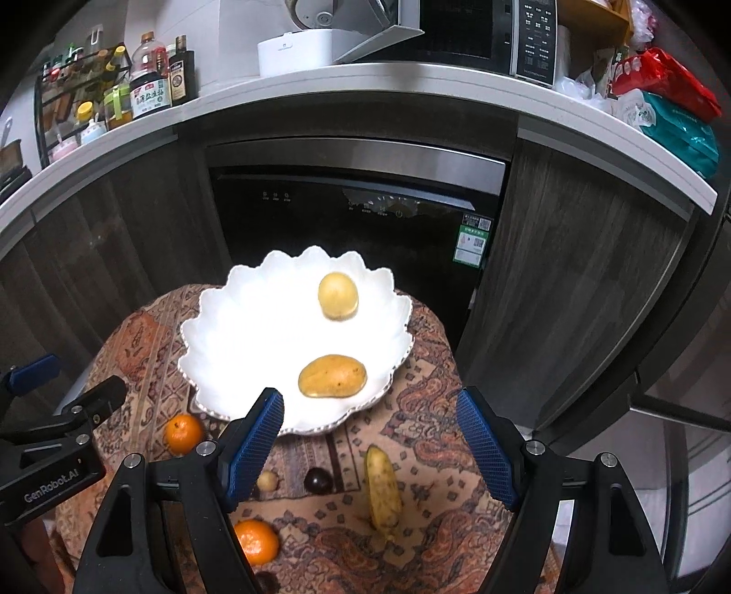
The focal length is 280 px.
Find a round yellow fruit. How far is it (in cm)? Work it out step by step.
Location: (336, 291)
Edges: (338, 272), (338, 319)
Span in the image = 319 − 272 = 47 px
True span ≈ 6.3 cm
Distance = focal length × true span / span in the image = 280 × 6.3 / 47 = 37.5 cm
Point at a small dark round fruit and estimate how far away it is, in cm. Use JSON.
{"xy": [318, 481], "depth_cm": 23.0}
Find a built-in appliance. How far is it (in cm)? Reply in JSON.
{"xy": [417, 209], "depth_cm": 40.5}
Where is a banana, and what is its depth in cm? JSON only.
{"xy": [384, 498], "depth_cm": 21.4}
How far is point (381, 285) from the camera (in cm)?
37.4
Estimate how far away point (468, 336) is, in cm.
53.3
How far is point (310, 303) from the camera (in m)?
0.40
